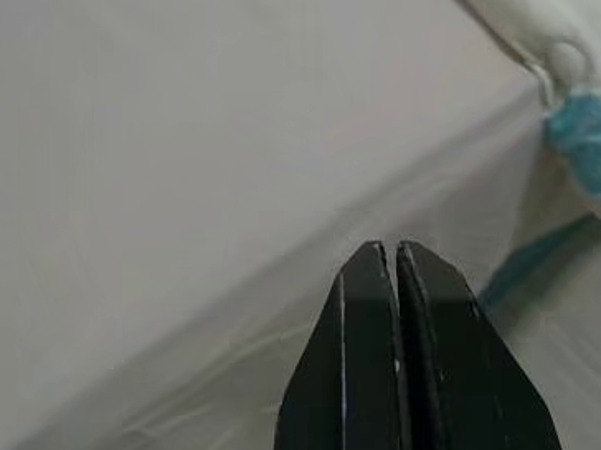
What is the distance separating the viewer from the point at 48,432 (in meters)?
0.402

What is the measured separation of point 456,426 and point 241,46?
502mm

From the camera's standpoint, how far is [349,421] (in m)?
0.070

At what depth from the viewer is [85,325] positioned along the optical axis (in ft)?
1.387

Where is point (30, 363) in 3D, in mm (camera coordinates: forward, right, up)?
(411, -160, -82)

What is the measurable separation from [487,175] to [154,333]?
29.4 centimetres

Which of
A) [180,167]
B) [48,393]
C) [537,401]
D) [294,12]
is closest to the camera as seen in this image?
[537,401]

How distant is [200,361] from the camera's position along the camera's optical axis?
449 mm

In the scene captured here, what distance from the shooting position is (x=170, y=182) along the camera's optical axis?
1.554ft

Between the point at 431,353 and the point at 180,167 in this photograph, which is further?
the point at 180,167

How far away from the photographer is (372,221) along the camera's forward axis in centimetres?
49.1

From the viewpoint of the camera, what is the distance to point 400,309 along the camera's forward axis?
9.5cm

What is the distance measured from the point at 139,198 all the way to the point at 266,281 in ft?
0.342

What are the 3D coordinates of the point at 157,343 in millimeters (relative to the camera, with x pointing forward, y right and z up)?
(425, -88, -73)

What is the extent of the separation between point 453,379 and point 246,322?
399mm

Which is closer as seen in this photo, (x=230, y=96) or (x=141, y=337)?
(x=141, y=337)

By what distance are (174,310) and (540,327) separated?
62.6 cm

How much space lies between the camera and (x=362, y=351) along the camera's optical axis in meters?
0.078

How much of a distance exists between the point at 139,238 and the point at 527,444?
404 mm

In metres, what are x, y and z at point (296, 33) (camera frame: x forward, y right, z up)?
(0.548, -0.004, 0.158)

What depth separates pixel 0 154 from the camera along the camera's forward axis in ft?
1.613

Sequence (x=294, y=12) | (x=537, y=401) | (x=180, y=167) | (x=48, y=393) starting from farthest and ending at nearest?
1. (x=294, y=12)
2. (x=180, y=167)
3. (x=48, y=393)
4. (x=537, y=401)

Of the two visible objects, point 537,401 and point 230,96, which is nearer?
point 537,401
